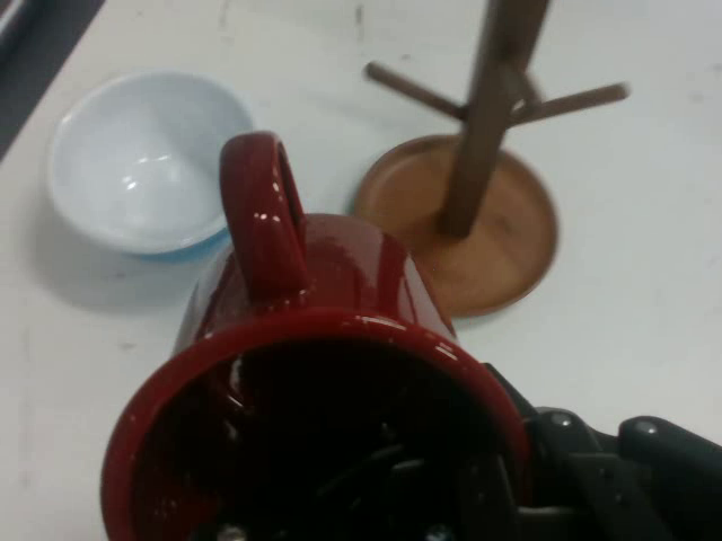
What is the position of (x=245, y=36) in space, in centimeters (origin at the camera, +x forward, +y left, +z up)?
(59.0, 10.0, 20.1)

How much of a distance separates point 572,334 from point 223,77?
1.135ft

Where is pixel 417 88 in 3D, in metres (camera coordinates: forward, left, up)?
(0.364, -0.030, 0.097)

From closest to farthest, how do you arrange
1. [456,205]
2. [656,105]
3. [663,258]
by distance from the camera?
[456,205], [663,258], [656,105]

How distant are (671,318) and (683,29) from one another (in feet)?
0.90

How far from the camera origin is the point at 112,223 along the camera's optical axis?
1.535ft

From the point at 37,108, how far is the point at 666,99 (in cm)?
51.0

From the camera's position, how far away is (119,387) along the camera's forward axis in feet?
1.50

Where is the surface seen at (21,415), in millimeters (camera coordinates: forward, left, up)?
(449, 221, -95)

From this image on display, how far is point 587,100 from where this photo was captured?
35.8cm

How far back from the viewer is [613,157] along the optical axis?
539 mm

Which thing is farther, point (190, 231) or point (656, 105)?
point (656, 105)

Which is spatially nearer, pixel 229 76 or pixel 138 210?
pixel 138 210

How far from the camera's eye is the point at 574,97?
358 millimetres

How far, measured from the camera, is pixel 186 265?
1.633 ft

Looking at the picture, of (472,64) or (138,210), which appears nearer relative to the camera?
(138,210)

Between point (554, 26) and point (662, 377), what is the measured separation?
1.032 ft

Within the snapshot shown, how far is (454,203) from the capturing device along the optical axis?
44.9 centimetres

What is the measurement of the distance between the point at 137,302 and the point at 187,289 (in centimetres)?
3.6

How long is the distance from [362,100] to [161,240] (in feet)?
0.69

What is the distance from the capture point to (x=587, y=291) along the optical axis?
1.613 ft

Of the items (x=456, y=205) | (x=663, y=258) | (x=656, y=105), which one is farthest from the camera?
(x=656, y=105)

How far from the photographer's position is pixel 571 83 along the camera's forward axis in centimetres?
56.9
